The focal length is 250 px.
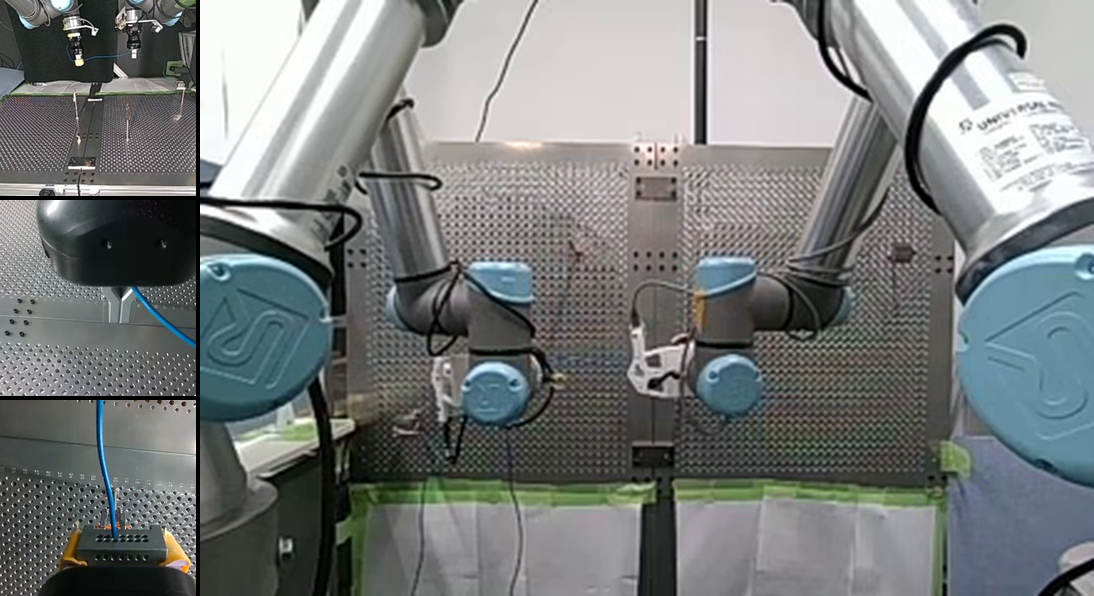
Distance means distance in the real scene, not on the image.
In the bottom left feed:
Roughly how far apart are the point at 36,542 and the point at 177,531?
27.3 cm

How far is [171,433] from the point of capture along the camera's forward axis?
412mm

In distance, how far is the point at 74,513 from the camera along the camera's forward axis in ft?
1.52

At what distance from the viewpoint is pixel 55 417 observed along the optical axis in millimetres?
418

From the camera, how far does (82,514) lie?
1.518ft

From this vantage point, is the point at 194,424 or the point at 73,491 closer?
the point at 194,424

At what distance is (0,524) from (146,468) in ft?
0.95

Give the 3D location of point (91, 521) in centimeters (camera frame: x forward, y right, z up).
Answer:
(46.9, -1.3, -4.4)

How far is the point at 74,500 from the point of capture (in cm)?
45.6

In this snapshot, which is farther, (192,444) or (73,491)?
(73,491)

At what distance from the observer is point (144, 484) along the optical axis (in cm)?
43.9

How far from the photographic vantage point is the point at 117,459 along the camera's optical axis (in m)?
0.43

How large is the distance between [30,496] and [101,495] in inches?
5.07

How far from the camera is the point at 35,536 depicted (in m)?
0.48

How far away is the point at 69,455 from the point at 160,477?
0.545 ft

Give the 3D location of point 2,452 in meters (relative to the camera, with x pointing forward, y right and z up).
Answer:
(0.441, -0.162, 0.077)

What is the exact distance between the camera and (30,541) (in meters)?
0.49

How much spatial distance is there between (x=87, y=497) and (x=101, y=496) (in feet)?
0.08

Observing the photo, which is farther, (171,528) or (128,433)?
(171,528)

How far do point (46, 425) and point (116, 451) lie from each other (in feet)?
0.40

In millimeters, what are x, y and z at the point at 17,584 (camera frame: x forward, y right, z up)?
(514, -163, -177)
